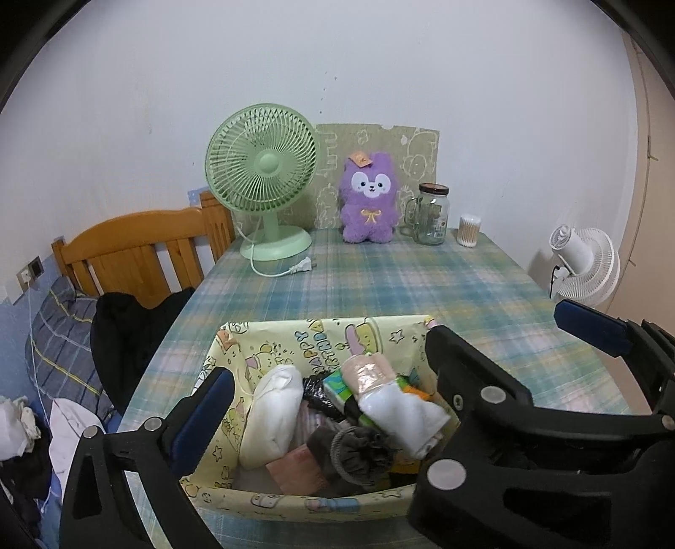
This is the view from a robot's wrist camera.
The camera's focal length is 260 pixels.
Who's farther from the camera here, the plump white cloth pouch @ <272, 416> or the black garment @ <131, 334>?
It's the black garment.
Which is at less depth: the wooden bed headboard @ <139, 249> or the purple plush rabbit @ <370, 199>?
The purple plush rabbit is nearer the lens.
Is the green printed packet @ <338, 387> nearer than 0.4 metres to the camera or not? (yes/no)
Yes.
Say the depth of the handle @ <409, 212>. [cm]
I'd say 62.2 centimetres.
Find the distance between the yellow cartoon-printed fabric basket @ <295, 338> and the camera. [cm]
The depth is 22.5 centimetres.
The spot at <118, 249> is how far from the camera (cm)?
63.9 centimetres from the camera.
